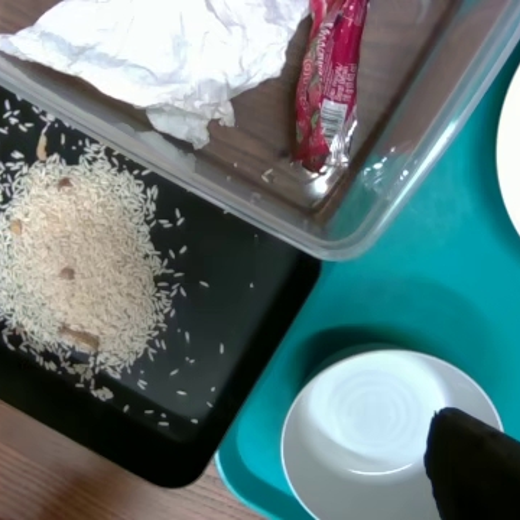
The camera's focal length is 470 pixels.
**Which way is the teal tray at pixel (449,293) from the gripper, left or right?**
right

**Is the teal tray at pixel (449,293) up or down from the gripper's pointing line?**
down

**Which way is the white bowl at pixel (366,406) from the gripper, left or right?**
right

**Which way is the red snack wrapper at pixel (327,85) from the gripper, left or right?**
right

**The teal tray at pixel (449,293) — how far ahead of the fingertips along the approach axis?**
18.1 cm

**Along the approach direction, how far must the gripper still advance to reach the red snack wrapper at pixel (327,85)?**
18.4 cm

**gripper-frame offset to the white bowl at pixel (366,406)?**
10.3 cm right, 14.9 cm down, 16.0 cm forward

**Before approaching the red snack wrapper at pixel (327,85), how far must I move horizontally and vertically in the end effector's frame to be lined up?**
6.1 cm right, 4.5 cm up

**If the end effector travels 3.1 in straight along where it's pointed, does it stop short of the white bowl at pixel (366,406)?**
yes

